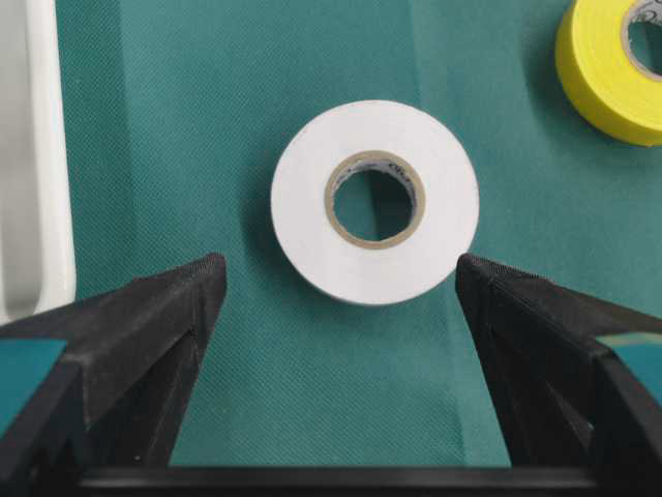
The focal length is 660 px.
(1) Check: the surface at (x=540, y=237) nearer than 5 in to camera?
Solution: no
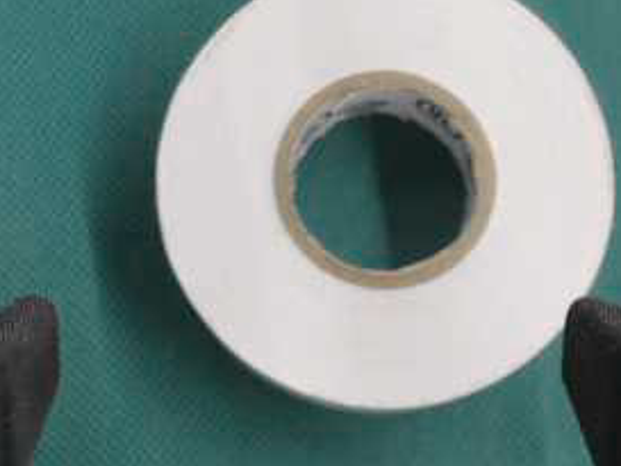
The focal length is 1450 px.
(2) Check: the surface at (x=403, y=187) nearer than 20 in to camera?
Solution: yes
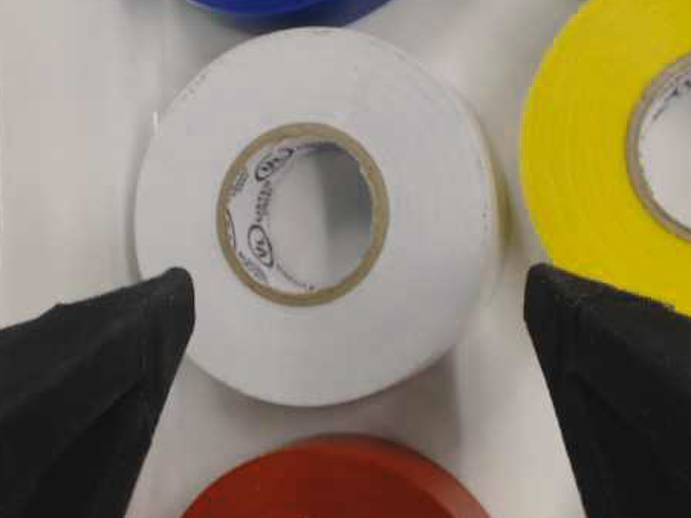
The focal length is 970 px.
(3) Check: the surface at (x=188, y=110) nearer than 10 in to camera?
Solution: yes
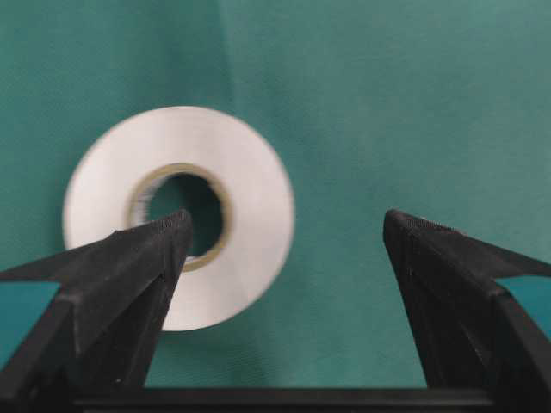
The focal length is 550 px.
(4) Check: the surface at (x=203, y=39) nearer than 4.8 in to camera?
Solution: no
